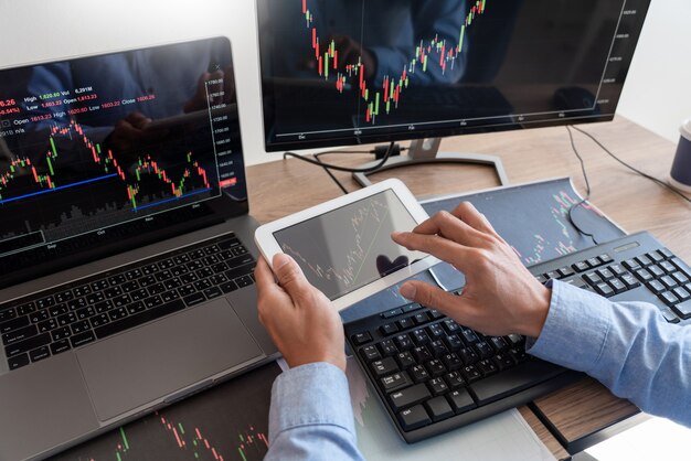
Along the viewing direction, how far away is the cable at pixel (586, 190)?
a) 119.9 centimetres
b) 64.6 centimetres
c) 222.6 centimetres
a) 119.9 centimetres
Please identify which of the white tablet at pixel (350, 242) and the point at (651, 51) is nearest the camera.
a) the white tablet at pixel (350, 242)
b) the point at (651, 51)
a) the white tablet at pixel (350, 242)
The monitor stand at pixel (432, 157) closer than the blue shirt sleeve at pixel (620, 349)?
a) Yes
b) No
b) No
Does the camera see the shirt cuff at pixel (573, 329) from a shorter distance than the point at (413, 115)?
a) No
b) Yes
b) Yes
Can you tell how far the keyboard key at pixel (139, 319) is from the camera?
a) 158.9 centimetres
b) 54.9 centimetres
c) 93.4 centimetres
c) 93.4 centimetres
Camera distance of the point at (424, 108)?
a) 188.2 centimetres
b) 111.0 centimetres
b) 111.0 centimetres
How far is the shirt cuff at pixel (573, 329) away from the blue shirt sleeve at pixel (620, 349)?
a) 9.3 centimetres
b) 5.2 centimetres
b) 5.2 centimetres
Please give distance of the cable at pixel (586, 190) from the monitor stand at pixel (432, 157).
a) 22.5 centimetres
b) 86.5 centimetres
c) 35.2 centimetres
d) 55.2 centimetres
a) 22.5 centimetres
